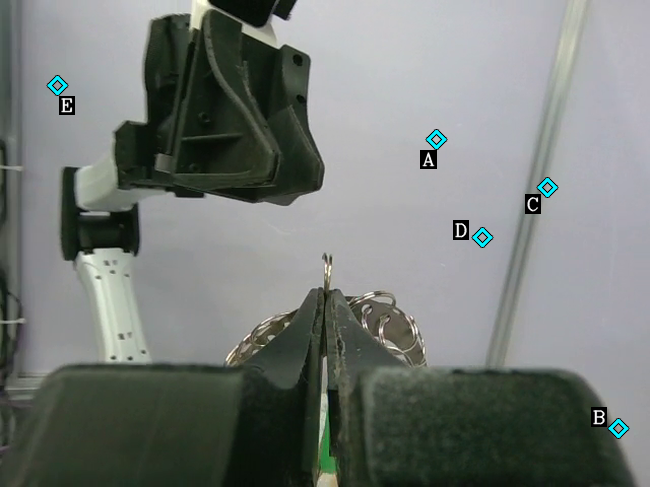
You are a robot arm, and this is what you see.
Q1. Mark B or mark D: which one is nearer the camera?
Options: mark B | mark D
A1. mark B

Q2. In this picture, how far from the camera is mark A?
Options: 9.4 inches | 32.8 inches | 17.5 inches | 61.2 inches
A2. 32.8 inches

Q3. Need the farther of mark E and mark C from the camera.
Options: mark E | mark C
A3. mark C

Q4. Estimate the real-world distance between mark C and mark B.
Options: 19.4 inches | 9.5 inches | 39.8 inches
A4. 19.4 inches

